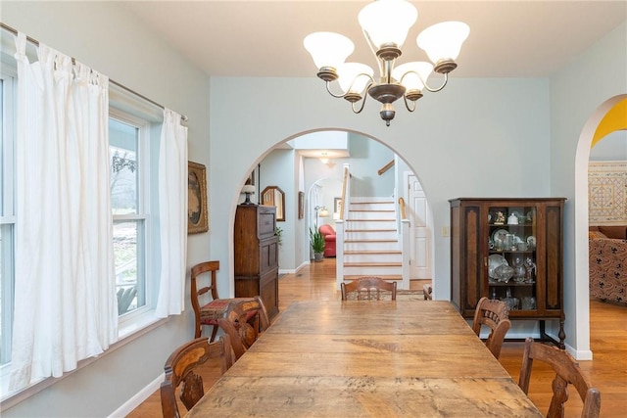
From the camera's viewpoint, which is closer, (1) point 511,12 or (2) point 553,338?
(1) point 511,12

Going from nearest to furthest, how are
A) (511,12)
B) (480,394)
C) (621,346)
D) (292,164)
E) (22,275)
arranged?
(480,394) < (22,275) < (511,12) < (621,346) < (292,164)

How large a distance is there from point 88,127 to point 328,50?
133 centimetres

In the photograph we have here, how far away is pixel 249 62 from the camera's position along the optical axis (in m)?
3.30

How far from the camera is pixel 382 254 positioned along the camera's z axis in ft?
21.4

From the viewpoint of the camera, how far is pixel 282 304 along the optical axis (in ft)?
17.0

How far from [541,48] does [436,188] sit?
1479 millimetres

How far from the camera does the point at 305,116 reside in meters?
3.71

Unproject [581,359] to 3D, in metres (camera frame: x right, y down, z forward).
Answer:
(2.43, 1.37, 3.21)

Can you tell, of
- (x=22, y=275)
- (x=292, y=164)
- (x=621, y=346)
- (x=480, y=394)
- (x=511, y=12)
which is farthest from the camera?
(x=292, y=164)

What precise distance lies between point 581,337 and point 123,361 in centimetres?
382

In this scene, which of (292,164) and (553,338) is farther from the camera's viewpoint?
(292,164)

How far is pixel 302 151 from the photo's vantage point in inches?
318

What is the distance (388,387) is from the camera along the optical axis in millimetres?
1267

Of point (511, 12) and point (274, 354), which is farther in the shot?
point (511, 12)

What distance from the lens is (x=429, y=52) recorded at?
5.45 feet

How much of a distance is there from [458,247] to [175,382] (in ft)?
9.59

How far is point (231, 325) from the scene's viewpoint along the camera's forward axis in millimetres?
1628

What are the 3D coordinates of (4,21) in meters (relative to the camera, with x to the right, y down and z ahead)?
(-1.35, -0.82, 1.55)

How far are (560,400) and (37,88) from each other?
2409mm

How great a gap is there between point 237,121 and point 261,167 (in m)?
4.01

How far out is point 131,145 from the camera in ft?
8.81

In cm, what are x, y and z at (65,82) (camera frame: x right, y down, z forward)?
(-121, -62, 174)
